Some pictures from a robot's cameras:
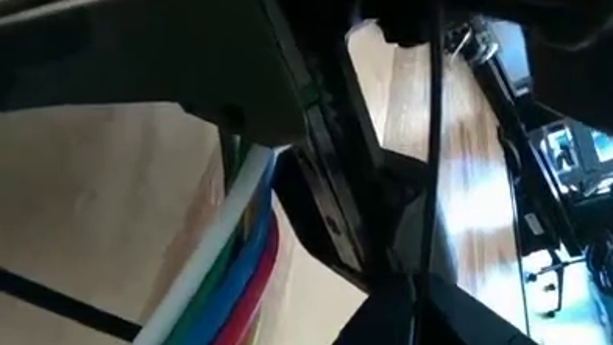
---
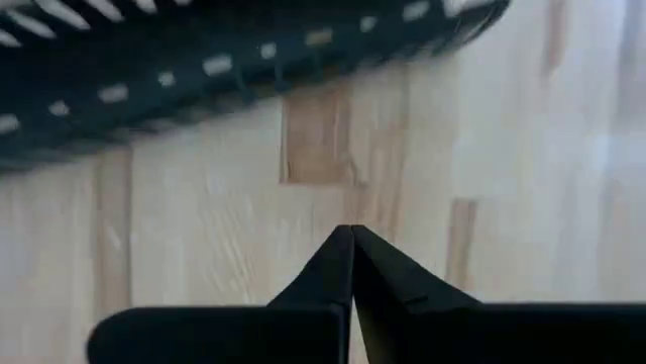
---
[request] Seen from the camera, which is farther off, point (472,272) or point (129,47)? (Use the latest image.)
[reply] point (472,272)
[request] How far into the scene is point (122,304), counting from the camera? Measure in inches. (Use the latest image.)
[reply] 6.2 inches
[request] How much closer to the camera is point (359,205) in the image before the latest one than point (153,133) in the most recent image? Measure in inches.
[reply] 1.5 inches
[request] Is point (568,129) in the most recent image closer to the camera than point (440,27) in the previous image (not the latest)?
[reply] no
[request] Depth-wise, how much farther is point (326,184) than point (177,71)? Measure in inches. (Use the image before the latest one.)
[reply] 0.8 inches
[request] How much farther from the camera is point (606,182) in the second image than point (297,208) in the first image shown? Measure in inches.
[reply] 1.6 inches
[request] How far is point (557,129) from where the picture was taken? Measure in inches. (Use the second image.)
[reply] 6.7 inches
